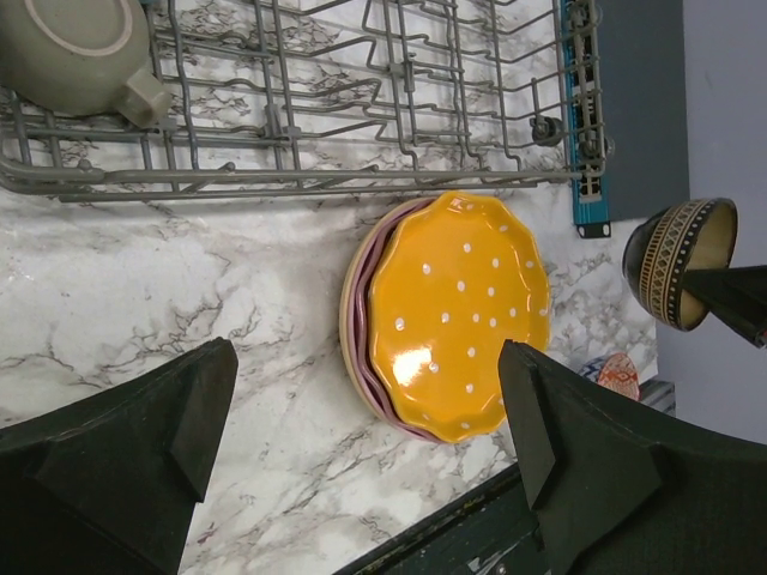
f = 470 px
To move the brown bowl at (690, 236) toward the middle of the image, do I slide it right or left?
Left.
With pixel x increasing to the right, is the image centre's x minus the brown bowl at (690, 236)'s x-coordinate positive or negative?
Negative.
